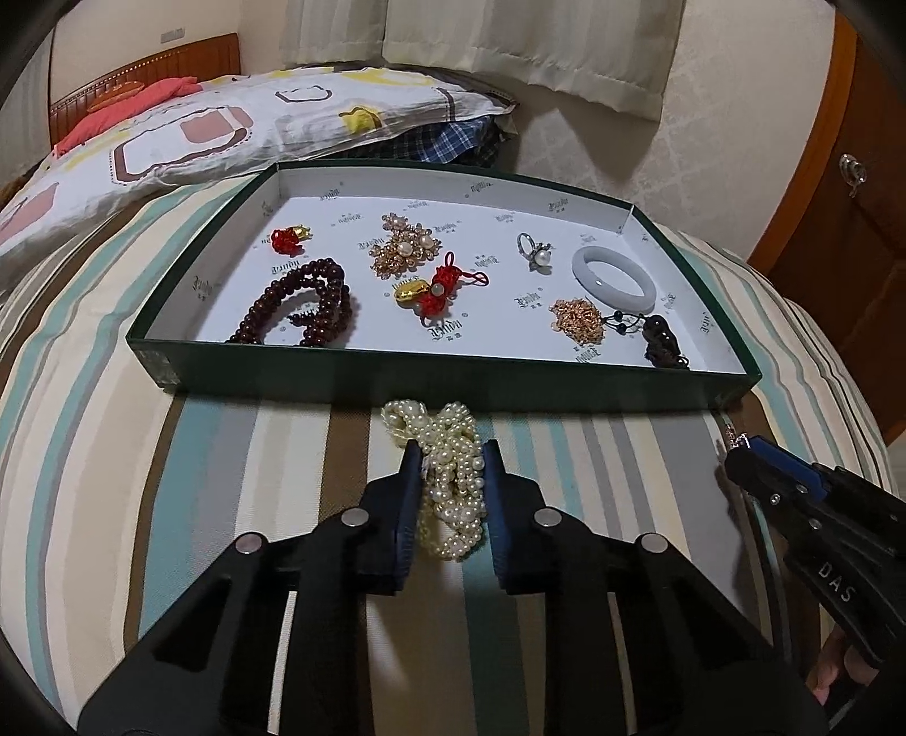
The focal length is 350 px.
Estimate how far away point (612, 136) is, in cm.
64.0
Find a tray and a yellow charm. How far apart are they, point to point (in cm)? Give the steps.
Tray: pixel (193, 305), depth ≈ 15.0 cm
Yellow charm: pixel (410, 290), depth ≈ 18.0 cm
Offset in the image plane ≈ 12.0 cm
Depth offset = 18.0 - 15.0 = 3.0 cm
Total distance = sqrt(offset in the image plane^2 + depth offset^2) = sqrt(12.0^2 + 3.0^2) = 12.4 cm
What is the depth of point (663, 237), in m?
0.242
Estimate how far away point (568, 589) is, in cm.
5.5
